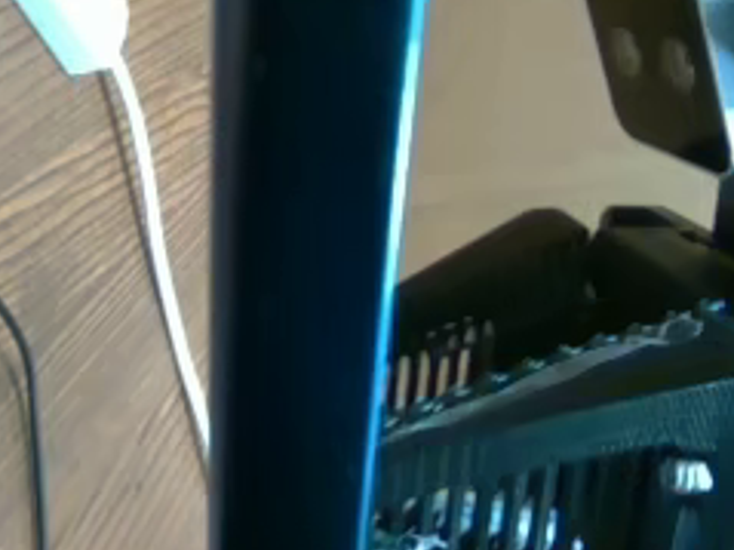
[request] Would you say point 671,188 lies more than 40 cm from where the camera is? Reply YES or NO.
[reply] YES
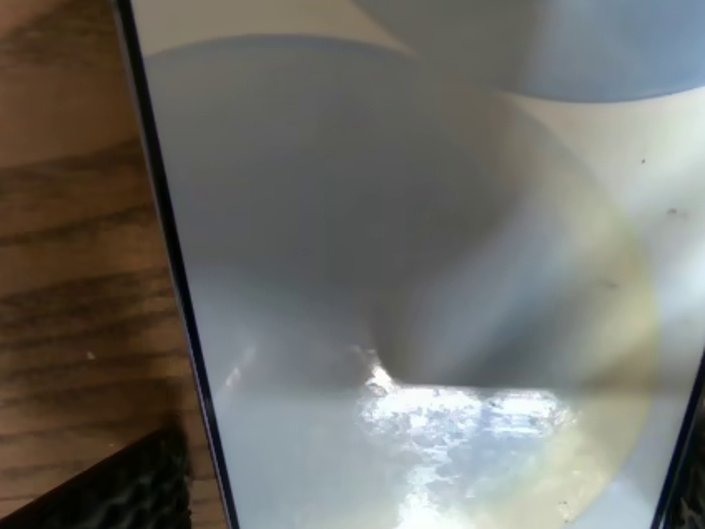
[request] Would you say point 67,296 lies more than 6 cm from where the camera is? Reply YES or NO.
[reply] YES
